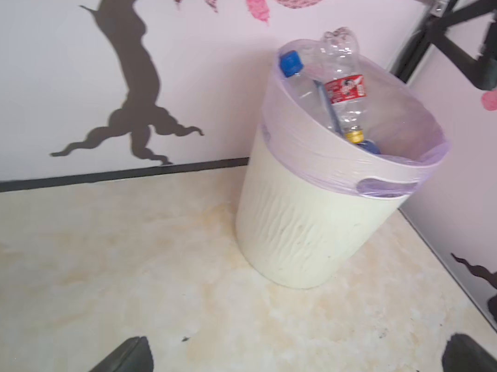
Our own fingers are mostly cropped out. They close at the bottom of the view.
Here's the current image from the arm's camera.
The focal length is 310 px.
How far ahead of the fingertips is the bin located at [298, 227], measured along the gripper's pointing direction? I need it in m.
About 0.302 meters.
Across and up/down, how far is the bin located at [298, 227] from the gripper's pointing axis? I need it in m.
Right 0.007 meters and down 0.166 meters.
